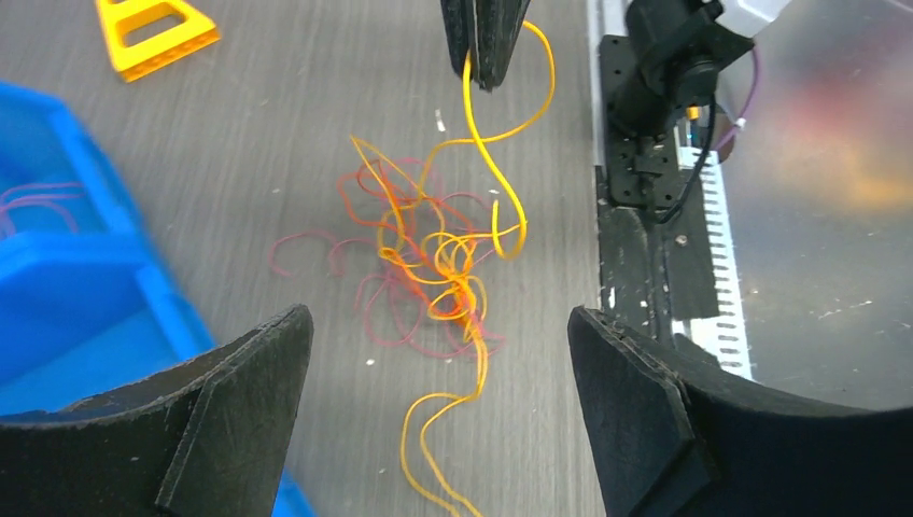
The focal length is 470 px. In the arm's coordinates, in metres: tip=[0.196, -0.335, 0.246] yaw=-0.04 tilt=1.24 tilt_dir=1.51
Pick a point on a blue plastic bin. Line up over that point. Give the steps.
Blue plastic bin: at (99, 320)
Spot straight below the gripper: (432, 390)
Error right in the picture ≈ -0.249 m
Error up in the picture ≈ 0.046 m
Picture right, in the arm's axes = (cos(yaw), sin(yaw)) = (cos(-0.04), sin(-0.04)) = (0.999, -0.040)
Picture up, in the arm's axes = (-sin(yaw), cos(yaw)) = (0.040, 0.999)
Move = error right × picture right + error up × picture up = -0.249 × (0.999, -0.040) + 0.046 × (0.040, 0.999) = (-0.247, 0.056) m
Goal = tip + move = (0.196, -0.335) + (-0.247, 0.056) = (-0.051, -0.279) m
Length of the move = √((-0.247)² + 0.056²) = 0.253 m
Lined up to begin with (within 0.02 m)? 0.253 ≥ 0.02, so no
